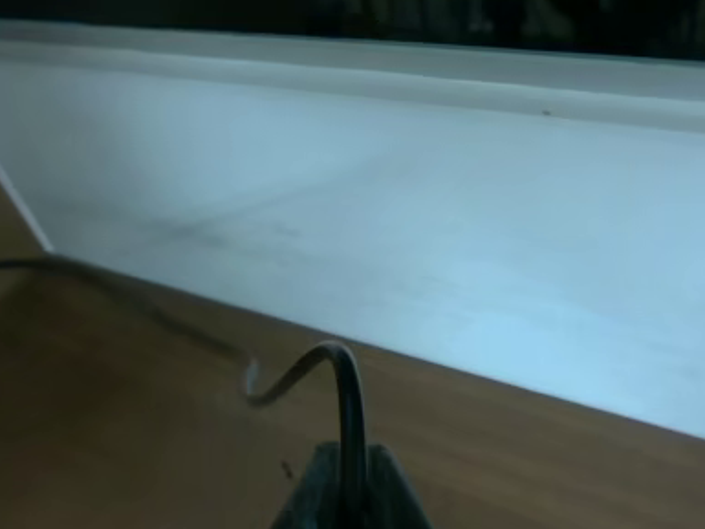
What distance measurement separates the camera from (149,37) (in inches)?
25.17

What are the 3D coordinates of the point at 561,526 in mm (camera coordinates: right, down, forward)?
(207, 259, 587)

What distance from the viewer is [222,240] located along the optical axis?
2.579ft

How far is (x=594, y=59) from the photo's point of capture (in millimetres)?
473

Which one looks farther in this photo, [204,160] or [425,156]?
[204,160]

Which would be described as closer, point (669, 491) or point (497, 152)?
point (497, 152)

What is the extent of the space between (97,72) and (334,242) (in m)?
0.333

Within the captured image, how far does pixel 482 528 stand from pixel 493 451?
8.6 cm

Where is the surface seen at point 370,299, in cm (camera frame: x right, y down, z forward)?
(2.3, 4.2, 72.7)

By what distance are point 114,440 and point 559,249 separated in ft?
1.846

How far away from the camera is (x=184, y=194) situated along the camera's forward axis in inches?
29.78

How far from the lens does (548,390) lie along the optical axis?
69.2 centimetres

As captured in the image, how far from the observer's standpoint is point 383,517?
7.0cm

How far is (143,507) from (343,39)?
541mm

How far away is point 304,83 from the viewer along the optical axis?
22.14 inches

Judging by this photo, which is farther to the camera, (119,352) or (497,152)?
(119,352)

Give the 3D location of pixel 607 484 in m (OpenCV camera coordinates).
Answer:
(0.263, 0.227, 0.611)

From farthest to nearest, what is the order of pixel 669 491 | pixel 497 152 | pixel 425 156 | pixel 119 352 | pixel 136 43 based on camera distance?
pixel 119 352 → pixel 136 43 → pixel 669 491 → pixel 425 156 → pixel 497 152

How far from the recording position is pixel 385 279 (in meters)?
0.691

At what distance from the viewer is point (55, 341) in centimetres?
86.7

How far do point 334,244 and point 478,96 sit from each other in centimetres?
26.0

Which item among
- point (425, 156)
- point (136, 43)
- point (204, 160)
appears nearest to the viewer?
point (425, 156)

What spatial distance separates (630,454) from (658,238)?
263 mm
